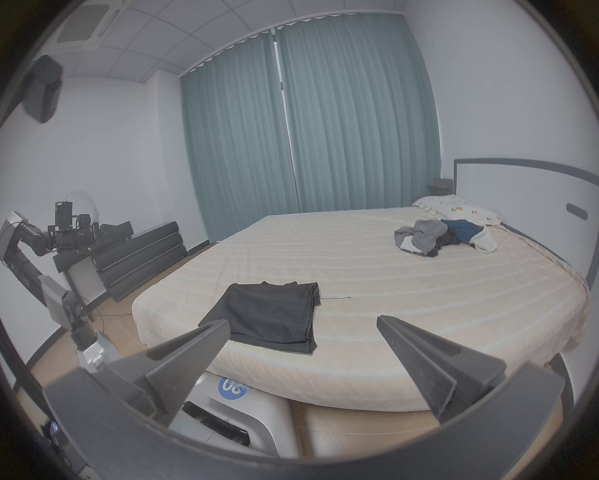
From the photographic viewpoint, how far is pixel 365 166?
1587mm

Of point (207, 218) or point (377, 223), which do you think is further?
point (207, 218)

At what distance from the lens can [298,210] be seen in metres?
1.953

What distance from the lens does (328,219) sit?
4.166 ft

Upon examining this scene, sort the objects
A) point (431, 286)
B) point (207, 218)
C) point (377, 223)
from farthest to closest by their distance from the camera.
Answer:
point (207, 218), point (377, 223), point (431, 286)

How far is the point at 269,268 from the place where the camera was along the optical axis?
66.6cm

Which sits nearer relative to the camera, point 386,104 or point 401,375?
point 401,375

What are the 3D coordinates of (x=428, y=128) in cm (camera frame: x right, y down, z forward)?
(139.5, -120.1, 123.5)

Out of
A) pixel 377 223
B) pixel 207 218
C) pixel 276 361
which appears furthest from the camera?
pixel 207 218

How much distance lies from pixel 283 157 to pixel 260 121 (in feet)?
1.791

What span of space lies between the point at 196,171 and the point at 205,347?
8.996 feet

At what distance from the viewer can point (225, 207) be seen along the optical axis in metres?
2.213

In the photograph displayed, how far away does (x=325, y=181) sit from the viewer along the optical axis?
175.2 centimetres

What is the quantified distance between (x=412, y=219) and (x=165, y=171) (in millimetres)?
2820

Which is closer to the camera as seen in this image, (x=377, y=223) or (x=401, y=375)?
(x=401, y=375)

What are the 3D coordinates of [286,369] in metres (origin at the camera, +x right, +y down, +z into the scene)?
(-0.025, 0.268, 0.283)

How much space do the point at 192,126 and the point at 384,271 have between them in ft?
9.511

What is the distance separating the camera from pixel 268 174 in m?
1.884

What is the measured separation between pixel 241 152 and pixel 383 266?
80.93 inches

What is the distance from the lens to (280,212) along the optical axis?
2.027 m

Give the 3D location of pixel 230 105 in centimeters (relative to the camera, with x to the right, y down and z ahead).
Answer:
(-89.2, -174.3, 161.9)

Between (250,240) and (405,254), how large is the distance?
2.940 feet

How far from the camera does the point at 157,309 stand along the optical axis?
1.472ft
